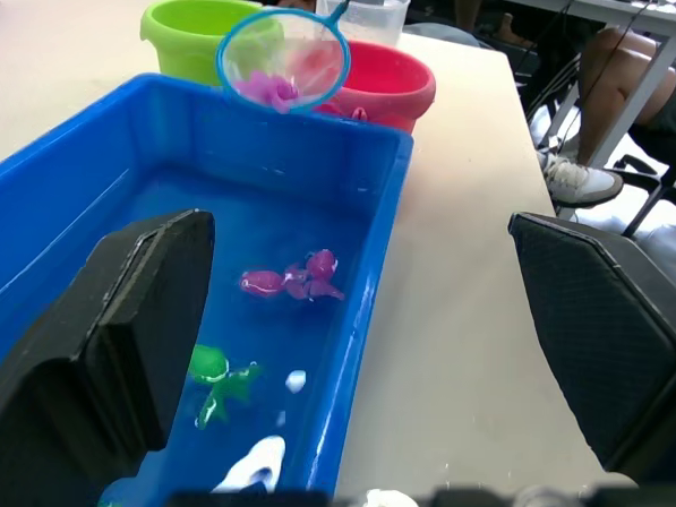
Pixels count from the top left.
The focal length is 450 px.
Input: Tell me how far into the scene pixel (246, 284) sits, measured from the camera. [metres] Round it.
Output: Somewhere near 0.24 metres.
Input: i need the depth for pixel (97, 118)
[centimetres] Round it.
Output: I'd say 24 centimetres.
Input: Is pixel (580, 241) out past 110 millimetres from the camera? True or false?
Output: False
